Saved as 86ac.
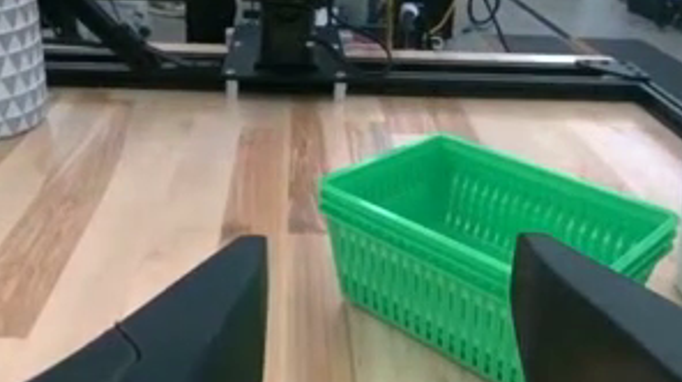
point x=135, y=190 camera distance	584 millimeters
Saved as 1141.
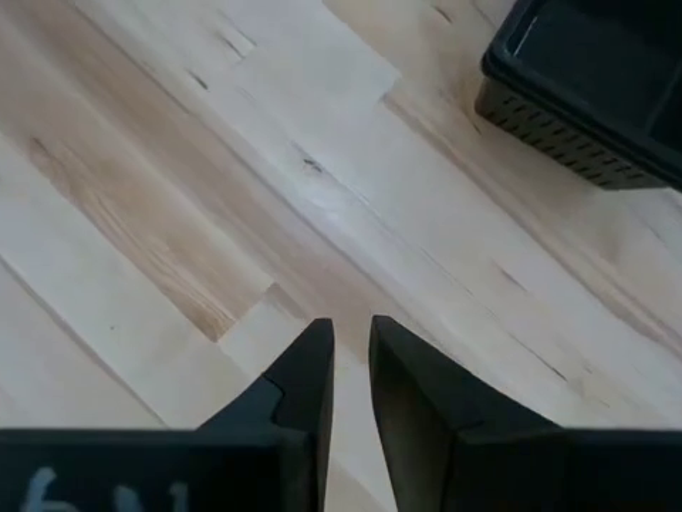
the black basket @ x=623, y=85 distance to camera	275 millimeters
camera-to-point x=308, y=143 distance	250 millimeters
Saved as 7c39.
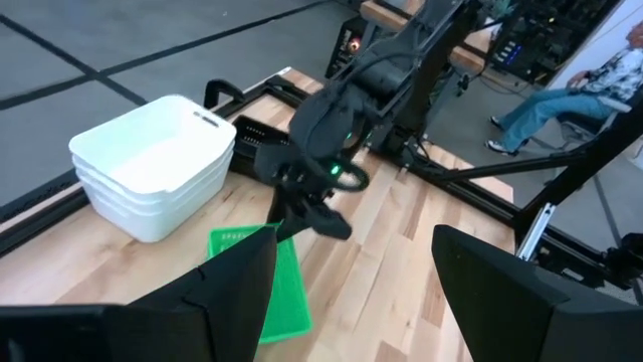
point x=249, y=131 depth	671 millimeters
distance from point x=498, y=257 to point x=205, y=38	3180 millimeters
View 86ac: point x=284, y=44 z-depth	777 millimeters
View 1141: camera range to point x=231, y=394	226 millimeters
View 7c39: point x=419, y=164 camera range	837 millimeters
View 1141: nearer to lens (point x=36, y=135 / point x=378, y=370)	point x=378, y=370
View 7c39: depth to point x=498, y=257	78 millimeters
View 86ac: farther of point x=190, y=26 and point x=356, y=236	point x=190, y=26
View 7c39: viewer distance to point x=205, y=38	2789 millimeters
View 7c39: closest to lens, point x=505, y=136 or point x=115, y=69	point x=115, y=69
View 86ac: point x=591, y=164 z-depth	696 millimeters
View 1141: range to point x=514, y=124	246 millimeters
